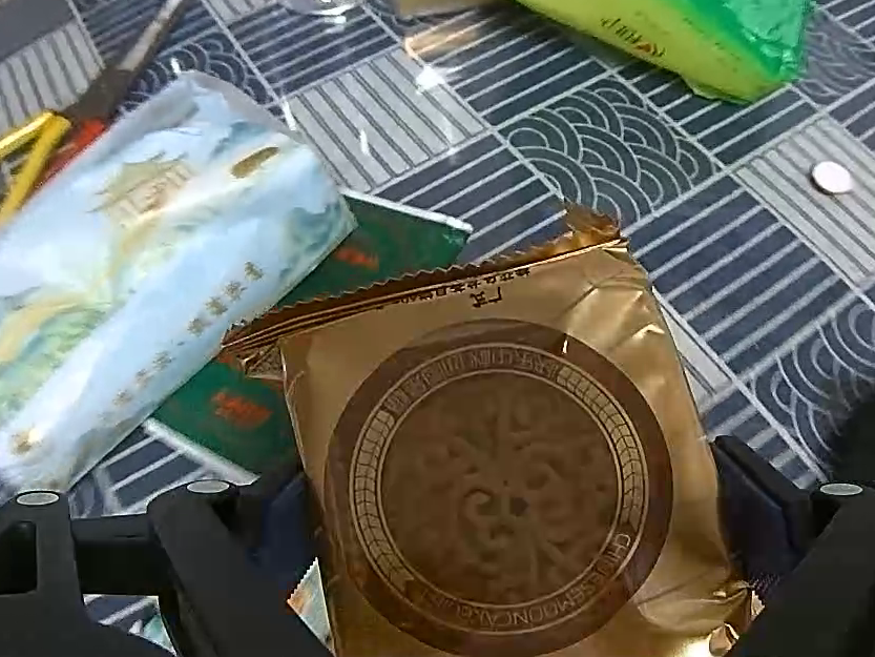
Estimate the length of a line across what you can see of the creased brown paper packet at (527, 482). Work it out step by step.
Real span ≈ 6.2 cm
Endpoints: (320, 551), (700, 425)
Span in pixels = √((700 - 320)² + (551 - 425)²) = 400 px
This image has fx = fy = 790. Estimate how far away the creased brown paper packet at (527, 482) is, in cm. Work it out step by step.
Depth = focal length · real span / span in pixels = 790 · 6.2 / 400 = 12.2 cm
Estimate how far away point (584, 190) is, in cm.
32.2
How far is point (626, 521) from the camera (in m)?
0.112
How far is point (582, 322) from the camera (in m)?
0.127
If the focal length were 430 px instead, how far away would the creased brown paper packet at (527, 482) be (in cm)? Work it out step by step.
Depth = focal length · real span / span in pixels = 430 · 6.2 / 400 = 6.7 cm
